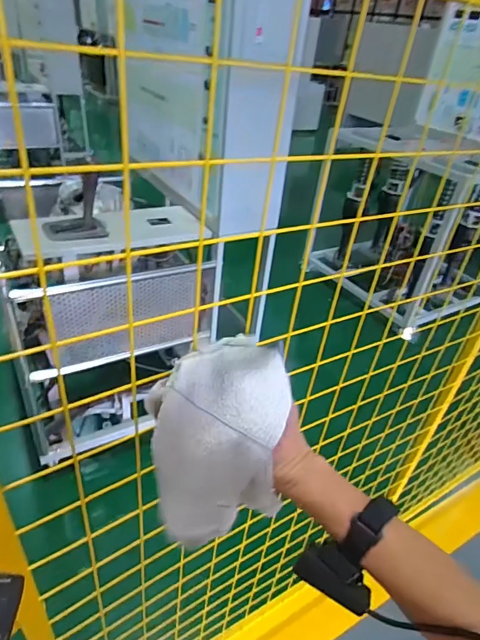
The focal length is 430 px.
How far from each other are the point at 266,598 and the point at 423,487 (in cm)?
59.4

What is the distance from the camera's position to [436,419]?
1.044 m

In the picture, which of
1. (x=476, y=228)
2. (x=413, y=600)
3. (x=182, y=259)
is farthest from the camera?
(x=476, y=228)

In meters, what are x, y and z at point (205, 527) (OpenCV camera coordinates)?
(-0.038, 0.230, 0.467)

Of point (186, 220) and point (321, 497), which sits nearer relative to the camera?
point (321, 497)

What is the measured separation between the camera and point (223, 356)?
0.436 metres

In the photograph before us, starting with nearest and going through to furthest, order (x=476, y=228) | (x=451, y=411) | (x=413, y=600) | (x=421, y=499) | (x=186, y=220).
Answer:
1. (x=413, y=600)
2. (x=451, y=411)
3. (x=421, y=499)
4. (x=186, y=220)
5. (x=476, y=228)

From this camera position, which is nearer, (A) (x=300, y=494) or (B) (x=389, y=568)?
(B) (x=389, y=568)

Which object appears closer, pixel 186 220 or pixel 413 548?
pixel 413 548

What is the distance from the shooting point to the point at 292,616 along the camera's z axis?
1.128 metres

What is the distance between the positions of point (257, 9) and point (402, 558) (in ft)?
3.973

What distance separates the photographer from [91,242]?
131.9cm

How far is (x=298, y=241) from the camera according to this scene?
2.829 m

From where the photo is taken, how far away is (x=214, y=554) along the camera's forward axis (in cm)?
76.1

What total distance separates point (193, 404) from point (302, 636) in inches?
42.55

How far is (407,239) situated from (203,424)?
8.684 feet

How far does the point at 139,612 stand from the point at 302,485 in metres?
0.500

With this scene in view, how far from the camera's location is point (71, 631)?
2.042 ft

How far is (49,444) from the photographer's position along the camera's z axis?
5.122ft

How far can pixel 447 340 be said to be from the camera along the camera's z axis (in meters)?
0.799

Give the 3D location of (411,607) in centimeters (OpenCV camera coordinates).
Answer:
(14.4, 24.3, 35.2)

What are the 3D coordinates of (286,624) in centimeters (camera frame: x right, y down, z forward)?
(12.5, 83.1, 113.5)

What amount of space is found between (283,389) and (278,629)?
1.050 meters
